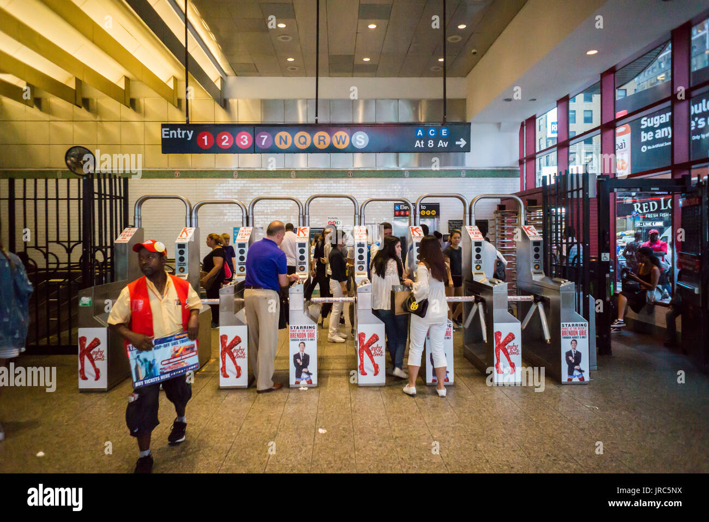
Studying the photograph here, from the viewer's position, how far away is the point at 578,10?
18.4 ft

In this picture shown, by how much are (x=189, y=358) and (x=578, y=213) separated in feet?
16.0

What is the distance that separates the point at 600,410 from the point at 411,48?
738cm

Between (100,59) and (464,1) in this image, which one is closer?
(464,1)

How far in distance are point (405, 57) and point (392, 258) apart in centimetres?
606

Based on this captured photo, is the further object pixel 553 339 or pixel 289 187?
pixel 289 187

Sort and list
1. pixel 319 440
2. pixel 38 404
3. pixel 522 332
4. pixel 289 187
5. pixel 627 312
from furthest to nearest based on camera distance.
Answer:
pixel 289 187 > pixel 627 312 > pixel 522 332 > pixel 38 404 > pixel 319 440

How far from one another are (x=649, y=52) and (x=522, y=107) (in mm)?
2791

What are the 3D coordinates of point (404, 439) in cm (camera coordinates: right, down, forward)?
(38, 138, 343)

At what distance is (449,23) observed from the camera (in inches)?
298

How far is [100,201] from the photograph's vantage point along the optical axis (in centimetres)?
590

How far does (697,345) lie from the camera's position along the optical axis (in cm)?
536

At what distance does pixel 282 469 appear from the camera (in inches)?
117

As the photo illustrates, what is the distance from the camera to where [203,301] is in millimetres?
5074

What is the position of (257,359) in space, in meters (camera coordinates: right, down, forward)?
(-1.01, 1.03, 4.64)

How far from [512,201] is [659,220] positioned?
3756 mm

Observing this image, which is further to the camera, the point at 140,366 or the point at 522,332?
the point at 522,332

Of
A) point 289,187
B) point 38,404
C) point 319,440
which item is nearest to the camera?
point 319,440

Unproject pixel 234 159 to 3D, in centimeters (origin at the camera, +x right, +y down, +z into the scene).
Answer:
(-278, -236, 1034)

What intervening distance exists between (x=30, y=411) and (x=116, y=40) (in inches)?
237

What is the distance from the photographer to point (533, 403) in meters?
4.18

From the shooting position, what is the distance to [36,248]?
629 cm

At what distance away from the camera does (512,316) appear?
4.88 m
